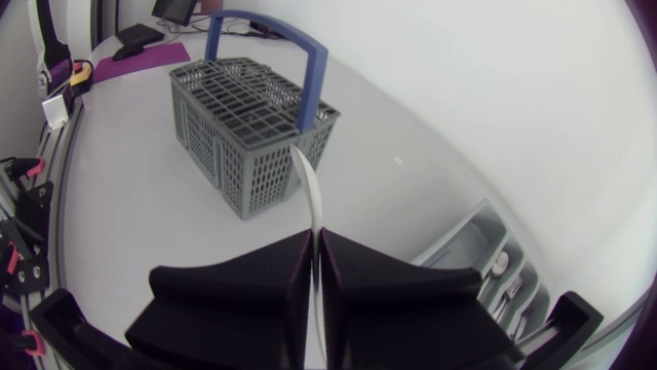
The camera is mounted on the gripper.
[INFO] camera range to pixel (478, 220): 381 mm
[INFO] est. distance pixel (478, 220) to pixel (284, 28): 463 mm
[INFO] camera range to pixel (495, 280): 304 mm
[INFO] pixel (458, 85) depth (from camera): 556 mm
